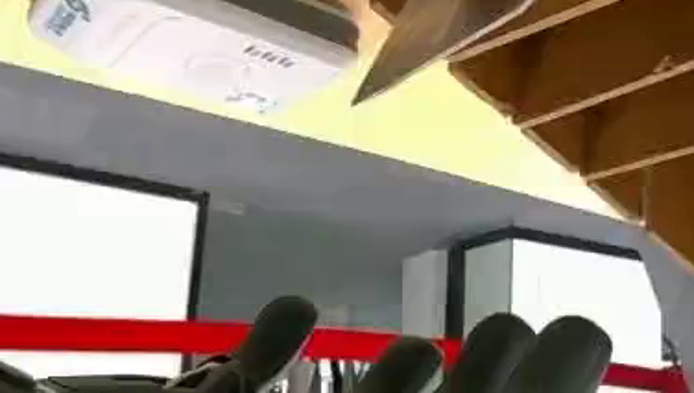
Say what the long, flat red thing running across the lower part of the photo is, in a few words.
A red strip or band
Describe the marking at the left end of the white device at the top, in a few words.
A blue printed logo
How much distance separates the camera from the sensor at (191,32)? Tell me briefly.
About 1.1 ft.
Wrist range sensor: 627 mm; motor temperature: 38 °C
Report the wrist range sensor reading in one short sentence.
The wrist range sensor reads 627 mm.
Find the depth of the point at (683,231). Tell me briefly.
Roughly 0.8 ft from the viewpoint.
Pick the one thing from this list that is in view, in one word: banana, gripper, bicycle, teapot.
Gripper
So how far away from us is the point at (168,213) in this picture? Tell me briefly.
The depth is 11.8 ft.
